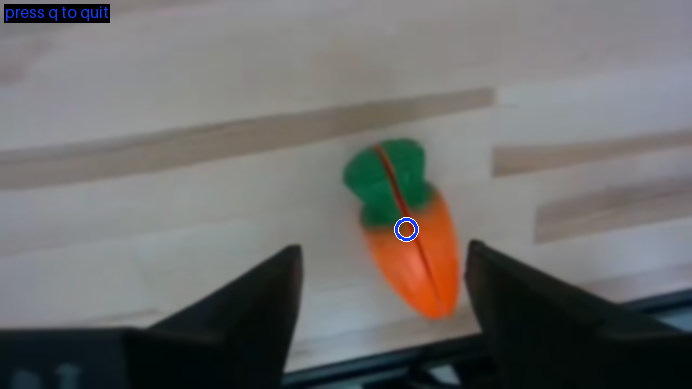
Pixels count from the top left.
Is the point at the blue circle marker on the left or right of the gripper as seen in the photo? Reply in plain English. With the gripper as reference, the point at the blue circle marker sits to the right.
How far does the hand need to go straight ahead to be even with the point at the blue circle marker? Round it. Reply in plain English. Measured along the approach axis, the fingertips are short of the point at the blue circle marker by 3 centimetres.
